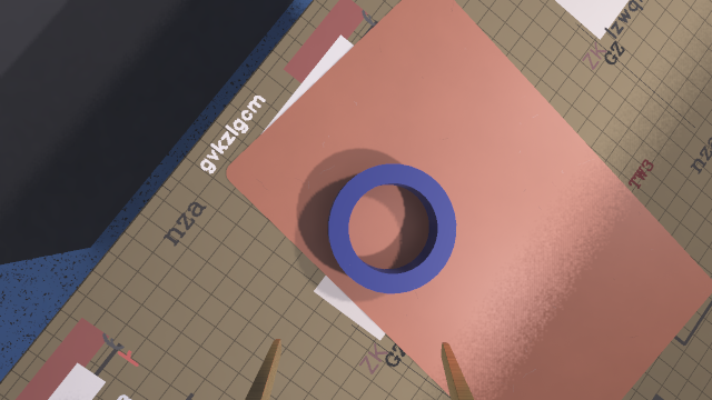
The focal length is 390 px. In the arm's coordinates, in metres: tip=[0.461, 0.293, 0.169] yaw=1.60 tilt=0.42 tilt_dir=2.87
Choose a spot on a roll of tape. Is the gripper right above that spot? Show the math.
Roll of tape: pixel (434, 242)
Where the gripper would land: (334, 271)
Gap right in the image ~ 0.083 m
Gap up in the image ~ 0.028 m
Image right, in the arm's axes = (cos(yaw), sin(yaw)) = (cos(1.60), sin(1.60)) = (-0.029, 1.000)
Image up, in the arm's axes = (-sin(yaw), cos(yaw)) = (-1.000, -0.029)
Move = gap right * image right + gap up * image up = 0.083 * (-0.029, 1.000) + 0.028 * (-1.000, -0.029) = (-0.030, 0.082) m
Goal = tip + move = (0.461, 0.293) + (-0.030, 0.082) = (0.431, 0.375) m
Distance to move = sqrt((-0.030)**2 + 0.082**2) = 0.087 m
Lined up (within 0.02 m)? 0.087 >= 0.02, so no
